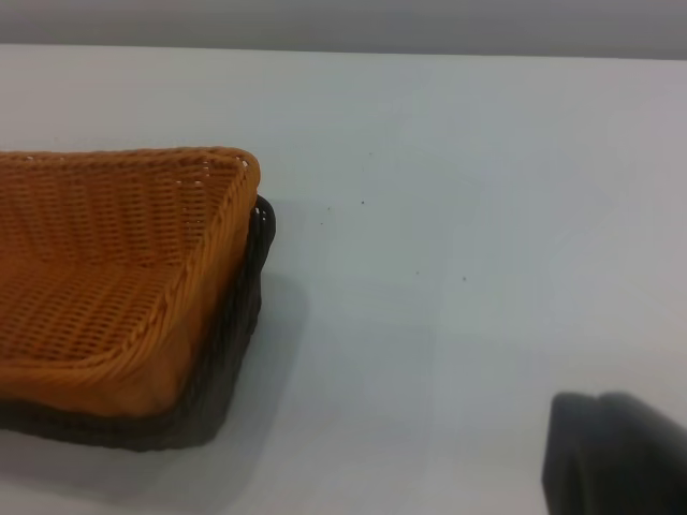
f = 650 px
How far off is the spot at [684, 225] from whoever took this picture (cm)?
~38.4 cm
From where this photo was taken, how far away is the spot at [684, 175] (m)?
~0.411 m
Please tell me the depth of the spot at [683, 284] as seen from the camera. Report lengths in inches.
~14.0 in
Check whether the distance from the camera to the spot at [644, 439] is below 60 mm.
no
